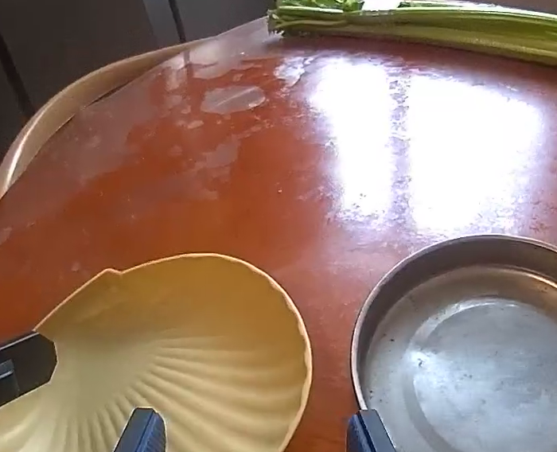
Straight-line distance, the surface at column 403, row 311 to the surface at column 180, row 17: 850 millimetres.
The surface at column 404, row 38 and the surface at column 352, row 40 sit about 61 millimetres from each other.
The vector from the surface at column 112, row 138 to the surface at column 166, row 271 has a length of 228 millimetres.
The surface at column 112, row 138 has a depth from the camera of 426 millimetres.
Comparing the surface at column 180, row 17 with the surface at column 524, row 195, the nearer to the camera is the surface at column 524, row 195.
Seen from the camera, of the surface at column 352, row 40 and the surface at column 166, row 271 the further one is the surface at column 352, row 40.
